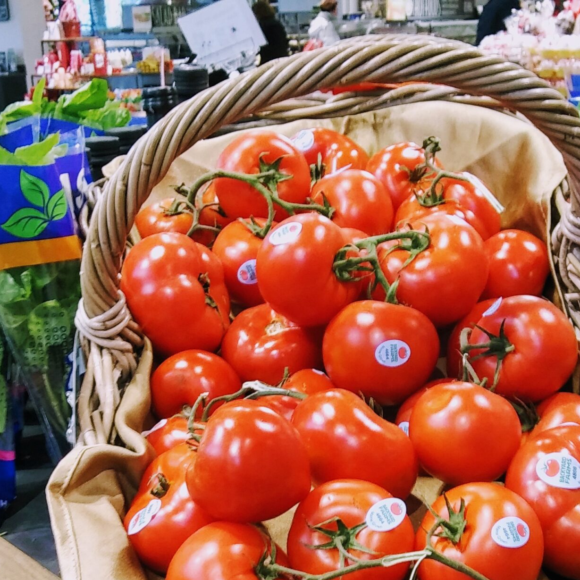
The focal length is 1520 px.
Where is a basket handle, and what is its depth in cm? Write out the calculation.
Location: (327, 76)
Endpoints: (106, 185), (559, 94)
Apparent size = √((559 - 106)² + (185 - 94)²) = 462 px
Physical size ≈ 27.6 cm
Distance from the camera = focal length × physical size / apparent size = 1520 × 27.6 / 462 = 90.8 cm
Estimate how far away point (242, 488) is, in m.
0.804
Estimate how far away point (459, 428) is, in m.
0.860
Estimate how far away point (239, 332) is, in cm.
101.4
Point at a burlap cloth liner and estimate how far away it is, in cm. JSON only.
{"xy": [96, 489], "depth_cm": 89.7}
